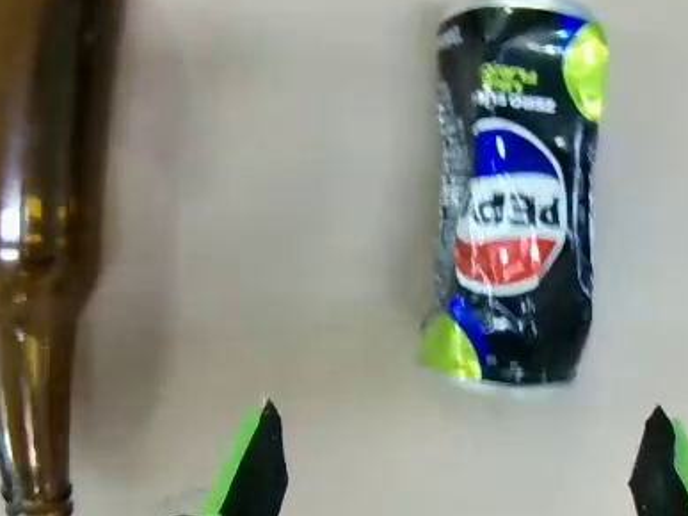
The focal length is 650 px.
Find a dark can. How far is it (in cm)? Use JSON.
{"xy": [521, 193], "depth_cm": 17.6}
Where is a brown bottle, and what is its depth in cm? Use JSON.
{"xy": [29, 175], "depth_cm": 15.9}
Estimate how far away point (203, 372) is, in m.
0.221
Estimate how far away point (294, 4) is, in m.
0.207
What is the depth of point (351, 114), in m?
0.215
